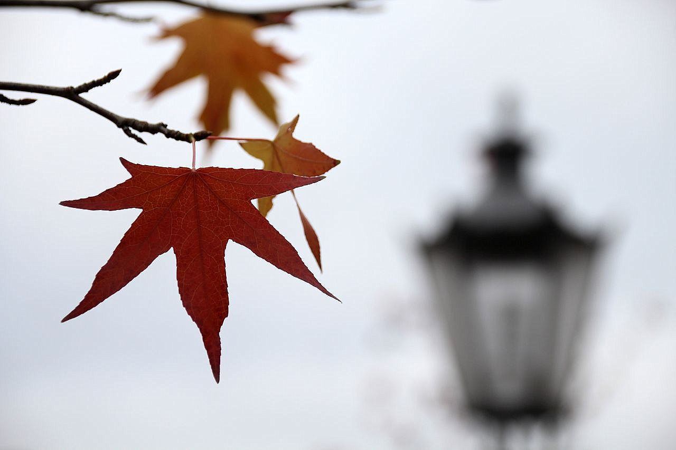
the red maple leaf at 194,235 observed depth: 39.6 centimeters
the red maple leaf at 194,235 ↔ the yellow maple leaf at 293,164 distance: 5.5 centimeters
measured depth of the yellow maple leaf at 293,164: 41.4 centimeters
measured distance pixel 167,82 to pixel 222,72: 4.3 centimeters
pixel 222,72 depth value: 60.0 centimeters
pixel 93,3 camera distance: 44.2 centimeters
